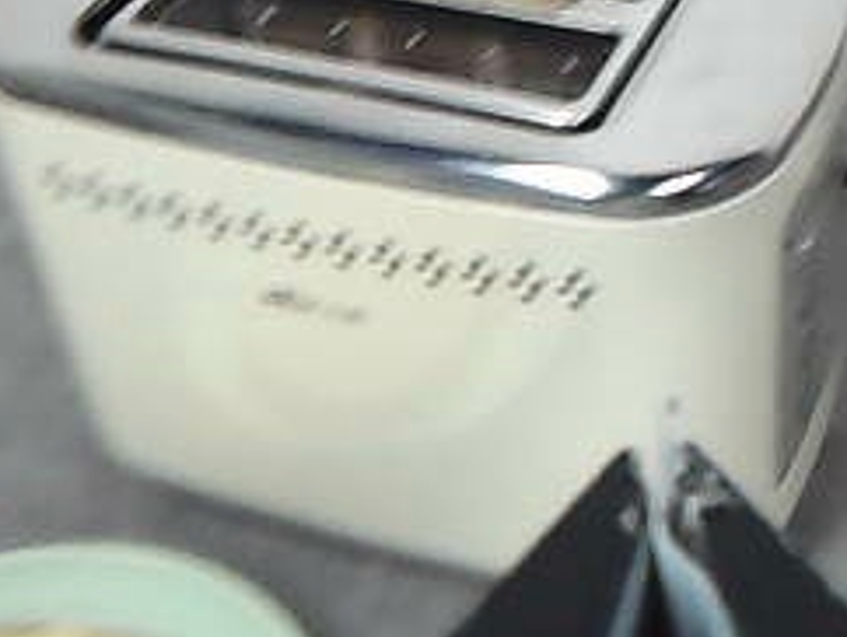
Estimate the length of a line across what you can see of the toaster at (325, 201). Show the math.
True span ≈ 23.6 cm
Edge pixels: (2, 172), (828, 248)
Span in pixels = √((828 - 2)² + (248 - 172)²) = 829 px
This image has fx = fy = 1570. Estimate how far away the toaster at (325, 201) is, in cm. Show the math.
Depth = focal length × true span / span in pixels = 1570 × 23.6 / 829 = 44.7 cm
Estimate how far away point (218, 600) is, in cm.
48.8
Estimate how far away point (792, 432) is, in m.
0.486
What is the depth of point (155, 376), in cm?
49.0
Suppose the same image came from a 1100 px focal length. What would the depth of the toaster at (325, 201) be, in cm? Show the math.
Depth = focal length × true span / span in pixels = 1100 × 23.6 / 829 = 31.3 cm
